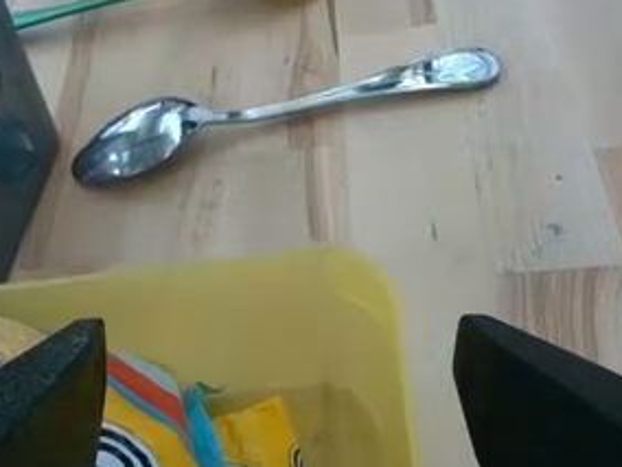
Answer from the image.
Could you estimate how far the spot at pixel (x=5, y=187) is from the camera? Reply in plain English.
Maybe 10.5 in.

Could you estimate how far the spot at pixel (x=568, y=12) is from the camera? Reply in plain English.
Maybe 12.1 in.

Could you estimate how far the spot at pixel (x=108, y=435) is from the camera? Reply in plain English.
Maybe 5.3 in.

Could you estimate how far the spot at pixel (x=42, y=244) is from the camera? Reply in plain English.
Maybe 10.7 in.

